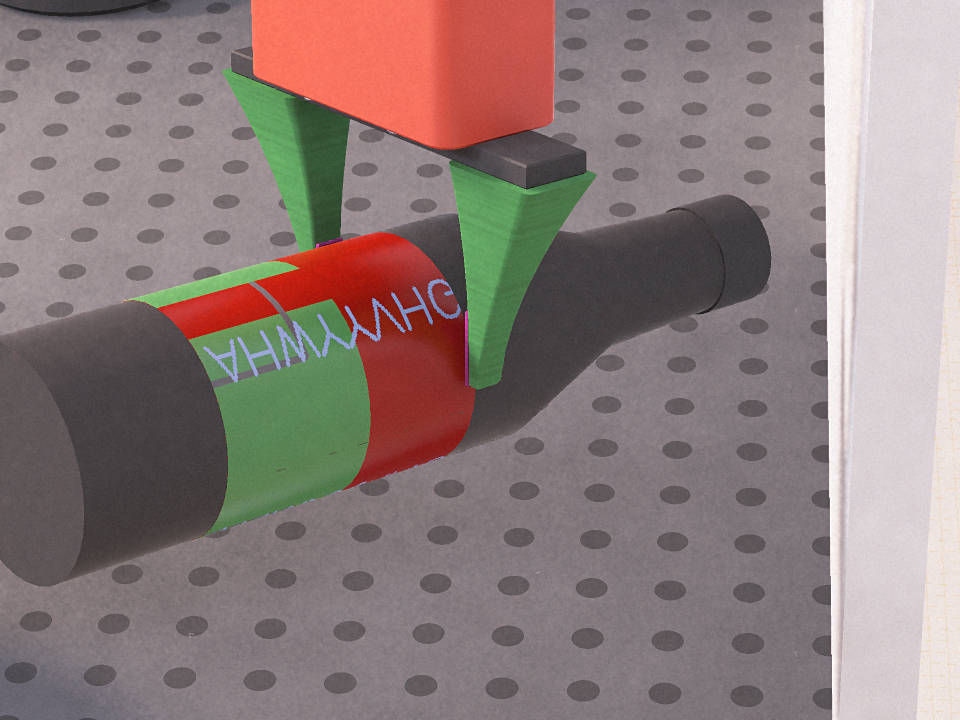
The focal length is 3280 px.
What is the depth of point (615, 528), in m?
0.98
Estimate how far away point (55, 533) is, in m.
0.76
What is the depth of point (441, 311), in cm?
80.8
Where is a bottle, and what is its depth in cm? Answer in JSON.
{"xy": [316, 376], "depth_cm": 78.4}
